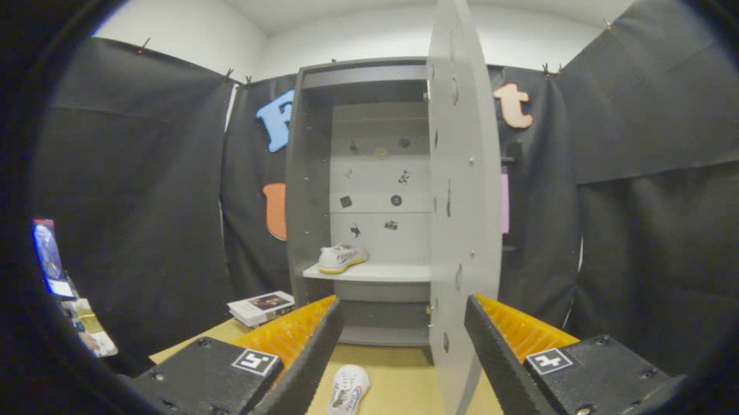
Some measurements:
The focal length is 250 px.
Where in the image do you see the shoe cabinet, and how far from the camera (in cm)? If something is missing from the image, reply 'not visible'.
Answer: x=306, y=174, 66 centimetres
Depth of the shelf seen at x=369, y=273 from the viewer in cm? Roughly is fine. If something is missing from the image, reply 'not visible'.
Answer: 62 centimetres
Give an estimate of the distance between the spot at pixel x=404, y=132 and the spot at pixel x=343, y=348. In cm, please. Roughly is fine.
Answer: 86 centimetres
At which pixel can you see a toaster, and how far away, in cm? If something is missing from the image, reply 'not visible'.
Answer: not visible
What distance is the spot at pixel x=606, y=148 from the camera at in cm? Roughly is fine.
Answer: 61 centimetres
